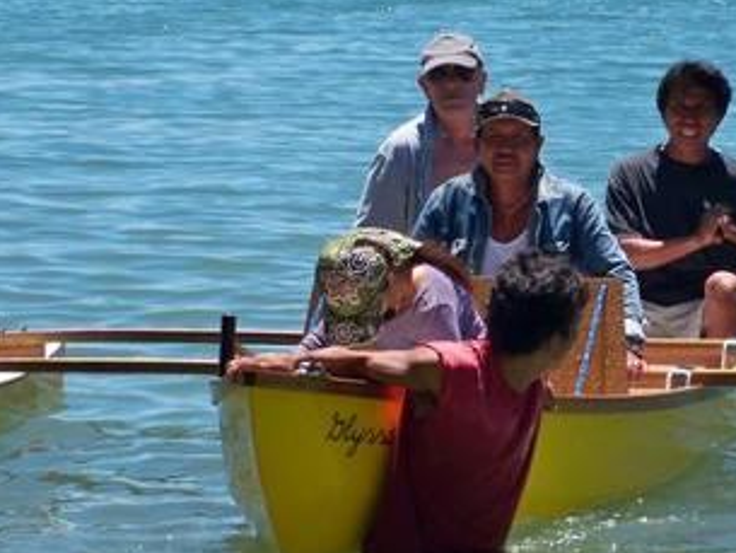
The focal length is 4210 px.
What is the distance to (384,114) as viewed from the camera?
36567 millimetres

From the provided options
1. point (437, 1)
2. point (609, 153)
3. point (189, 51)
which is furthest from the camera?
point (437, 1)

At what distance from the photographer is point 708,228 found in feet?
50.6

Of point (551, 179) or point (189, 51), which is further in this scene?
point (189, 51)

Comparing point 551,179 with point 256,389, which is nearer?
point 256,389

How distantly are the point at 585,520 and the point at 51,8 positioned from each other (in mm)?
45538

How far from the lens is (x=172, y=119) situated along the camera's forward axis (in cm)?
3428

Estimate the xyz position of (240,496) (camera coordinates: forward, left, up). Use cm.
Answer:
(1217, 37, -63)

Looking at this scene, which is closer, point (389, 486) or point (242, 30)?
point (389, 486)

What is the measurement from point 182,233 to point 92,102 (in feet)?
39.5

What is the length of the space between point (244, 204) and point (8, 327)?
6.81 meters

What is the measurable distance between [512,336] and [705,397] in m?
3.65

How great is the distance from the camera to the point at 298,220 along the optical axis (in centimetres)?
2533

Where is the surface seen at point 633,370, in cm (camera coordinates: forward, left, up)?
(1399, -88, -31)

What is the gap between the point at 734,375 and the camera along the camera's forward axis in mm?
14282

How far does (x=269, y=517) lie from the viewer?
39.1 feet

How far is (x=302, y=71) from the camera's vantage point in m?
43.2

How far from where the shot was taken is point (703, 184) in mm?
15672

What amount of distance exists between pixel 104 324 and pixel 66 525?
613cm

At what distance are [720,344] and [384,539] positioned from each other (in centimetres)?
354

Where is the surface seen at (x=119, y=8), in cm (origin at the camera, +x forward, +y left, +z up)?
(5907, 347, 375)

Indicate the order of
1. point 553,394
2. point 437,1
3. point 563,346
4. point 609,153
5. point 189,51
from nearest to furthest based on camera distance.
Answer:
point 563,346 < point 553,394 < point 609,153 < point 189,51 < point 437,1

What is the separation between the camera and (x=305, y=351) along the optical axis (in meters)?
11.7
